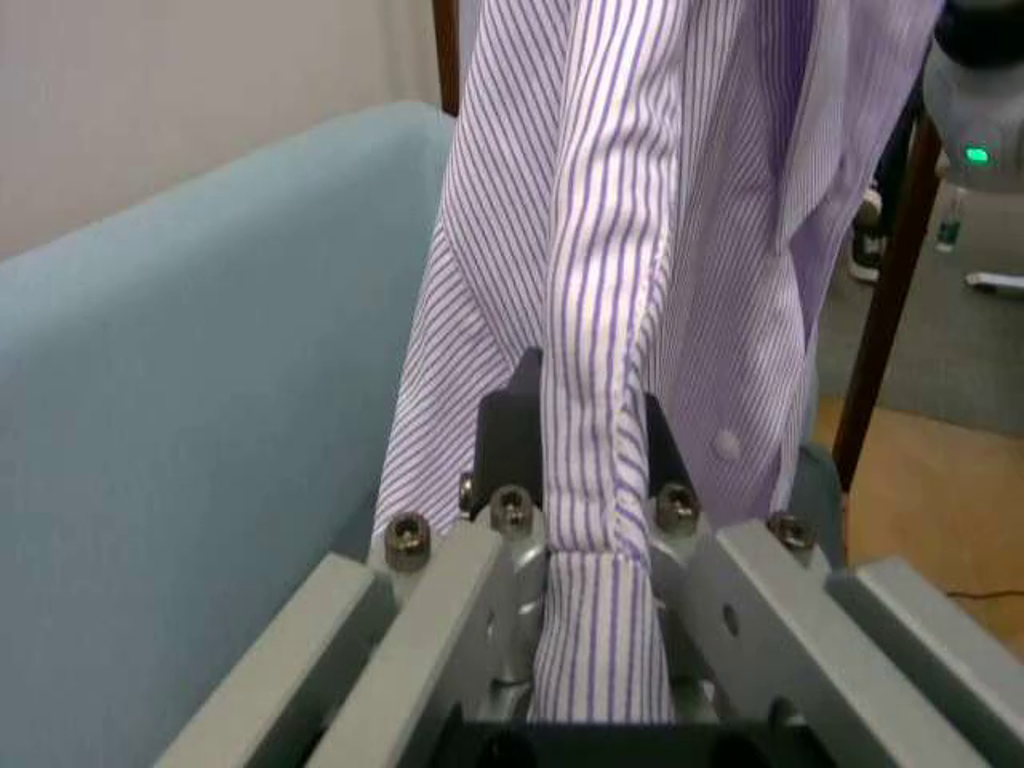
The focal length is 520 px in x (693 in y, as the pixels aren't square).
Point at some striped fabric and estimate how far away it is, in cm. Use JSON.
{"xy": [663, 159], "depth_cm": 10.9}
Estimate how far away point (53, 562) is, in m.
0.428
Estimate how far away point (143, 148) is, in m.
0.583
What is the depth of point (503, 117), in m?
0.148
